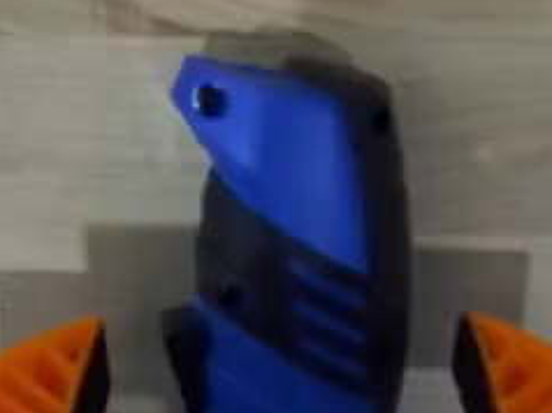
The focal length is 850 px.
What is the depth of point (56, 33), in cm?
18.5
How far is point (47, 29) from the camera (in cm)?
18.5
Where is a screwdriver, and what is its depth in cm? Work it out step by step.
Location: (286, 321)
Edge pixels: (179, 387), (400, 394)
Span in pixels = sqrt((400 - 179)**2 + (394 - 387)**2) = 221 px
True span ~ 4.9 cm
Distance = focal length * true span / span in pixels = 850 * 4.9 / 221 = 18.8 cm
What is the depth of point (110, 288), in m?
0.211
